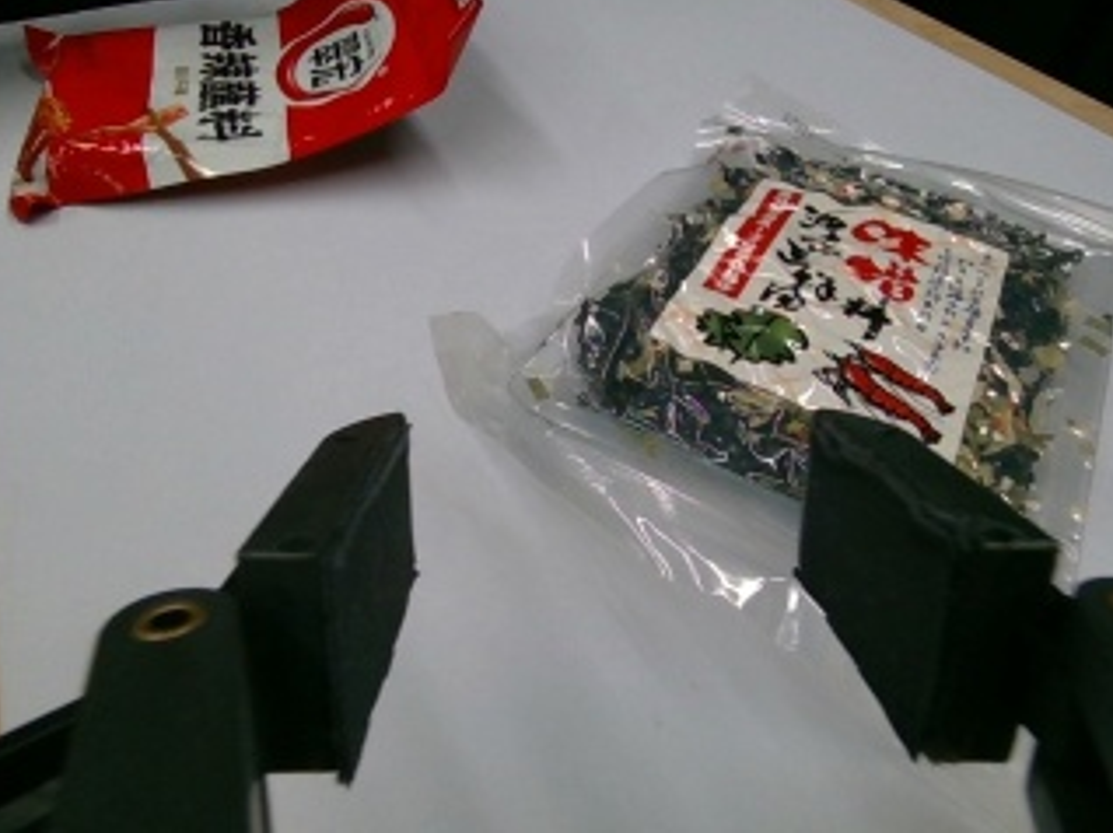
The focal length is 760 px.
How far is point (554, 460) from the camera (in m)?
0.237
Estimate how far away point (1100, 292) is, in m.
0.279
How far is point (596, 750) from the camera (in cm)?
18.1
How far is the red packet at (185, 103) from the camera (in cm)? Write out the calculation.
Real span ~ 18.7 cm
Opposite edges: (32, 123), (449, 70)
Span in the image = sqrt((449 - 32)**2 + (123 - 70)**2) = 420 px
Depth = focal length * real span / span in the image = 760 * 18.7 / 420 = 33.8 cm
